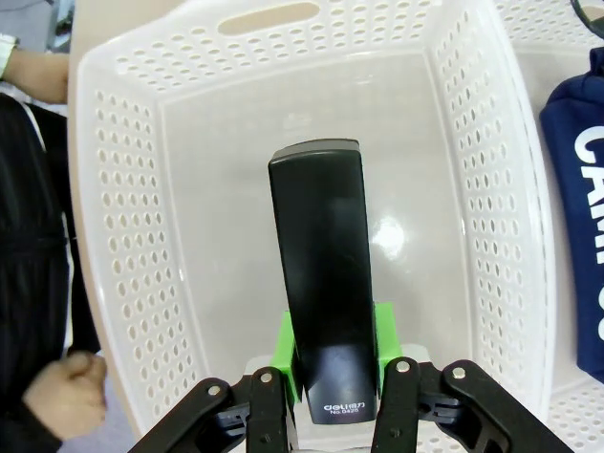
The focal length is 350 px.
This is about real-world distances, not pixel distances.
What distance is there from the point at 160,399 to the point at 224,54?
20.5 cm

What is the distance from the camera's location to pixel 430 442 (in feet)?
0.621

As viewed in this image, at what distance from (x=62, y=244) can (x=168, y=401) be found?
7.80 inches

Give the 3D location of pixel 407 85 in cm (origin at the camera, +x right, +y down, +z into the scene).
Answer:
(6.6, -8.9, 19.9)

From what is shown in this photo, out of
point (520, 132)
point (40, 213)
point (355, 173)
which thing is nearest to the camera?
point (355, 173)

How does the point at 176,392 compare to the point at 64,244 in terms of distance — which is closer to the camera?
the point at 176,392

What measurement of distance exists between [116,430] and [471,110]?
1.789 meters

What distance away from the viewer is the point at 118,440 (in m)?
1.271

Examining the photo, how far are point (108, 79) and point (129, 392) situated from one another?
174 mm

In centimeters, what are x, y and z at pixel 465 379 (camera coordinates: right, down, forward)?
(5.0, 4.7, 9.1)

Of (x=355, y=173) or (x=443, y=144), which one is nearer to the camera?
(x=355, y=173)

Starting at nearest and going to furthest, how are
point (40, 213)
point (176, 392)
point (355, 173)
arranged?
point (355, 173)
point (176, 392)
point (40, 213)

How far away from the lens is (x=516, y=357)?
0.149 metres

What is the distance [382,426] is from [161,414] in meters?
0.152

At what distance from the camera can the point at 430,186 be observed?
202 mm

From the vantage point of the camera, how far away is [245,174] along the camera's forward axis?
0.215m

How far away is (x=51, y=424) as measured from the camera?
23.1 centimetres

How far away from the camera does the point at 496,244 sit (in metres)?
0.167

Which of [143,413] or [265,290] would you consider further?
[265,290]

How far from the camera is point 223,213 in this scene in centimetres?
21.7

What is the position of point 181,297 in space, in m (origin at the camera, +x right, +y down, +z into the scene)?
(-0.080, 0.047, 0.216)

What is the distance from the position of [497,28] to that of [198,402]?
0.193 meters

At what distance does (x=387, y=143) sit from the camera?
0.204 metres
